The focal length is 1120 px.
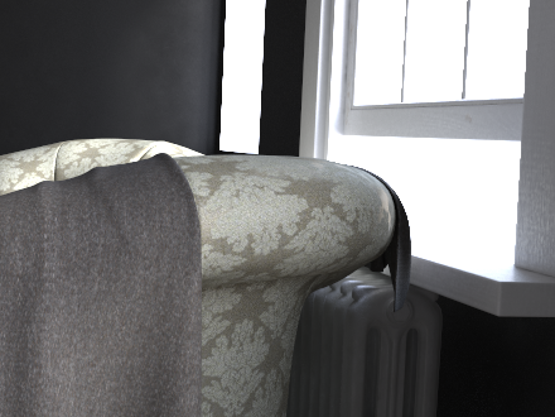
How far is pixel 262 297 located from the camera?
2.00m

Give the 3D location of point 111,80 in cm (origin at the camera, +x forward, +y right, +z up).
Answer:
(590, -88, 68)

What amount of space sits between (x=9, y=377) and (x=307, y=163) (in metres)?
0.62

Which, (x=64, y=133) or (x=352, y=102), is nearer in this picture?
(x=352, y=102)

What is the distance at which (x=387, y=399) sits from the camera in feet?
9.13

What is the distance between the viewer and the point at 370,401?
287 cm

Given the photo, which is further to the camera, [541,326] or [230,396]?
[541,326]

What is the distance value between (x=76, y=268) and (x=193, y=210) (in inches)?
7.8

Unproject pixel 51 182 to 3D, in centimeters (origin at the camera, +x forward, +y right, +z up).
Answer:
(174, -36, 4)

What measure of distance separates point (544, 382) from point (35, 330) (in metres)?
1.42

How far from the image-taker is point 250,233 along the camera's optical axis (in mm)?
1740

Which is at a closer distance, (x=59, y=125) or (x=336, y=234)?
(x=336, y=234)

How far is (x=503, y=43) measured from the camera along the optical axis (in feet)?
9.17

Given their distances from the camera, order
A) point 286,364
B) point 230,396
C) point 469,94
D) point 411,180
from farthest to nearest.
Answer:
point 411,180
point 469,94
point 286,364
point 230,396

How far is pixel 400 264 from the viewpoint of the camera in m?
2.24

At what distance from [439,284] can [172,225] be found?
94 cm

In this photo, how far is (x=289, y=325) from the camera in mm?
2154

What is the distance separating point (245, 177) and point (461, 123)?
130 cm

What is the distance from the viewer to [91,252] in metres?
1.63

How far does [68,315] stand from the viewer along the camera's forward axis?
1628mm

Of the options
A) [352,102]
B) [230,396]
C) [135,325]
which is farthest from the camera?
[352,102]

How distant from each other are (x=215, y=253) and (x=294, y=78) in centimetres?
300

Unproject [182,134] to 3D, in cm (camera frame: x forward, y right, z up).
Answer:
(602, -52, 40)
